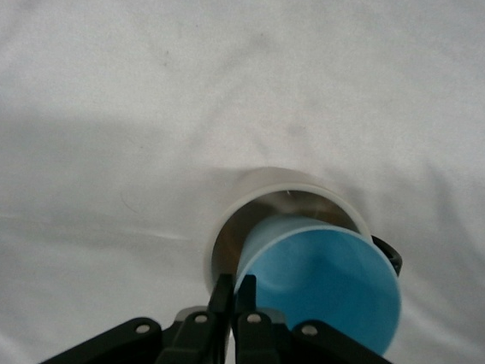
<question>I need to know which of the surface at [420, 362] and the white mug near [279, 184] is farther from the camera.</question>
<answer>the surface at [420, 362]</answer>
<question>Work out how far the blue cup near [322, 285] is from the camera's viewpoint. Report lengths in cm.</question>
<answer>21.8 cm</answer>
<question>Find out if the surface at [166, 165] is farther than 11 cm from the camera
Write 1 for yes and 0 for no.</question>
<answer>1</answer>
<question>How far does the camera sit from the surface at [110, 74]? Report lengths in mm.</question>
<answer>243 mm</answer>
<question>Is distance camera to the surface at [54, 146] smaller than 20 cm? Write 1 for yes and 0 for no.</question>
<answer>0</answer>
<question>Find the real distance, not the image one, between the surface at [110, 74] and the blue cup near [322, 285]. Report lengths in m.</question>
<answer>0.211 m</answer>
